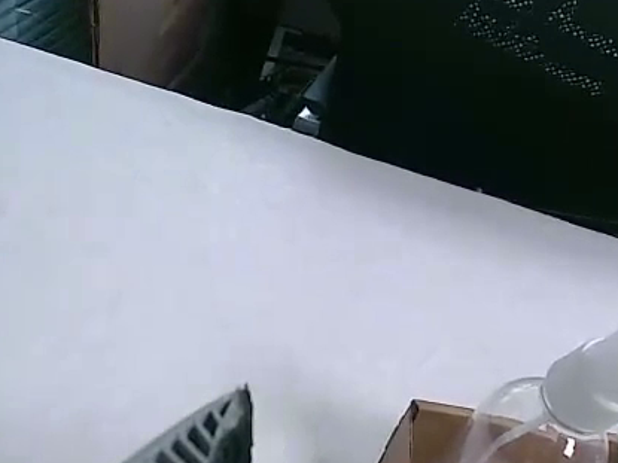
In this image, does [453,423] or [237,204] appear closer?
[453,423]

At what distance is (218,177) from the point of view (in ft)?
1.442

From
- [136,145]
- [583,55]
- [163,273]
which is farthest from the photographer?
[583,55]

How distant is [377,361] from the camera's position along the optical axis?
35.0 centimetres

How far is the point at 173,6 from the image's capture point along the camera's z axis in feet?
4.804

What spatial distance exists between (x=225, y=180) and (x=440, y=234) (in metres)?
0.146

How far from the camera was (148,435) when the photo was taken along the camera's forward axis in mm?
286

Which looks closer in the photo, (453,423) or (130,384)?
(453,423)

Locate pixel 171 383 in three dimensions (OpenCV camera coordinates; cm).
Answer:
(-6.4, 7.1, 31.0)

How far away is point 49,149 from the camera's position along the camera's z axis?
1.391 ft

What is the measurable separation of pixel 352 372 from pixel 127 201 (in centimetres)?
17.0

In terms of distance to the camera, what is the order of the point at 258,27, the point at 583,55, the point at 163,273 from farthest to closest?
the point at 258,27 > the point at 583,55 > the point at 163,273

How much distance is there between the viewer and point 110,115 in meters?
0.466

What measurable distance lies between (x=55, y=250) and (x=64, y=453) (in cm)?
12.4

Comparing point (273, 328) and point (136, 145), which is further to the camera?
point (136, 145)

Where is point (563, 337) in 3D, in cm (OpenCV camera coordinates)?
(15.1, 6.3, 39.6)

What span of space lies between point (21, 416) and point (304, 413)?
12.4cm

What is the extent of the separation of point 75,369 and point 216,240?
119 mm

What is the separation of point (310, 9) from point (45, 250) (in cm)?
160.9

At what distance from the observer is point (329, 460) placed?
0.298m

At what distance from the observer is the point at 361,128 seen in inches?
27.66

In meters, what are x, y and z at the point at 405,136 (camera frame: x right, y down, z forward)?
(0.096, -0.094, 0.672)

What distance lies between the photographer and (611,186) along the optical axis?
2.060 ft
